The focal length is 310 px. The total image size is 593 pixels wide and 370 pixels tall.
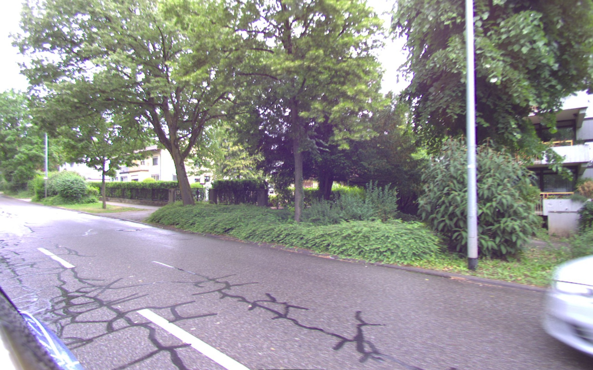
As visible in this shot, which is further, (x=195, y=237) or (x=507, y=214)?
(x=195, y=237)

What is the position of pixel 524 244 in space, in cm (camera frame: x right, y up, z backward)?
(507, -127, -670)

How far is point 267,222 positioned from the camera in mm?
9828

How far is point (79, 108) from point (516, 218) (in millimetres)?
16244

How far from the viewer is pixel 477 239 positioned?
5.99 meters

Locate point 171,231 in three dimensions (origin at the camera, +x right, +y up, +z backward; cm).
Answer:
(-458, -175, -1168)

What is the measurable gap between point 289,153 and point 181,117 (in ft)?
17.0

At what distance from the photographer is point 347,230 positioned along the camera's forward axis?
764 centimetres

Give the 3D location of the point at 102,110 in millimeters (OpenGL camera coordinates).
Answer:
(-8590, 3229, -13950)

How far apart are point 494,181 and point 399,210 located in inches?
128

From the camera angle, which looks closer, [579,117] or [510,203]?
[510,203]

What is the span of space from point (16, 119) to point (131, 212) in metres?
38.0

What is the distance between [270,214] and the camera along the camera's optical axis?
35.1 feet

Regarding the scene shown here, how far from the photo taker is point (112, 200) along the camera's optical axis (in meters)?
29.2

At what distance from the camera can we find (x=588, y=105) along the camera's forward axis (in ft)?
51.8

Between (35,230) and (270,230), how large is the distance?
858cm

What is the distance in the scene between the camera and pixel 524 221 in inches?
252

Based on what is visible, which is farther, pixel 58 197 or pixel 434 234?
pixel 58 197

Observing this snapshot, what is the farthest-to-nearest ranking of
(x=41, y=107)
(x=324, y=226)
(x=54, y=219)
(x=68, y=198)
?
(x=68, y=198)
(x=54, y=219)
(x=41, y=107)
(x=324, y=226)

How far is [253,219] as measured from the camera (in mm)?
10426

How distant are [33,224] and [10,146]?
116 ft

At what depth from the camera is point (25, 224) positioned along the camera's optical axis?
12588mm

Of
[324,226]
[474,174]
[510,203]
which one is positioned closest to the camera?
[474,174]
